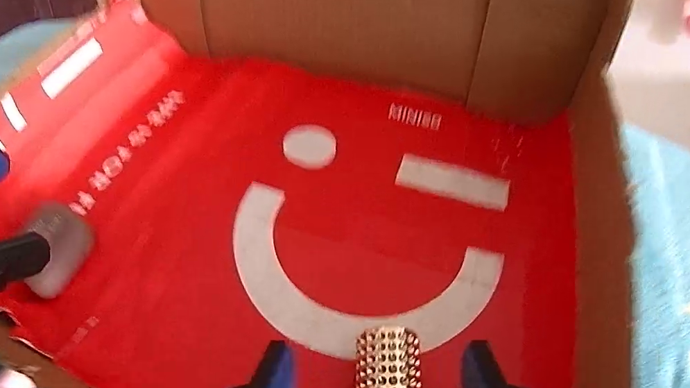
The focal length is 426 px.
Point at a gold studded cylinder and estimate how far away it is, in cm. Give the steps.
Position in the image: (389, 370)
Edges: (355, 372), (420, 371)
Apparent span = √((420 - 355)² + (372 - 371)²) = 65 px
True span ≈ 2.4 cm
Depth = focal length · true span / apparent span = 426 · 2.4 / 65 = 15.7 cm
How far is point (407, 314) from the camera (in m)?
0.19
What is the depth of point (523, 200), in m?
0.23
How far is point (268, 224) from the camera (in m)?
0.21
